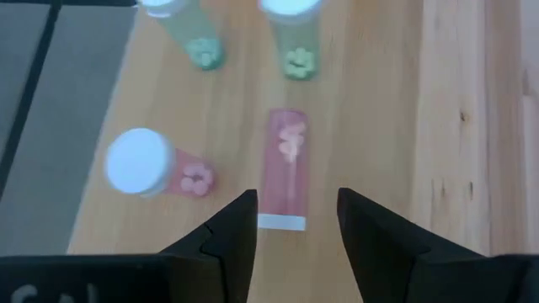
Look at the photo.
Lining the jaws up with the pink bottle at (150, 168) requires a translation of 0.056 meters left and 0.015 meters up.
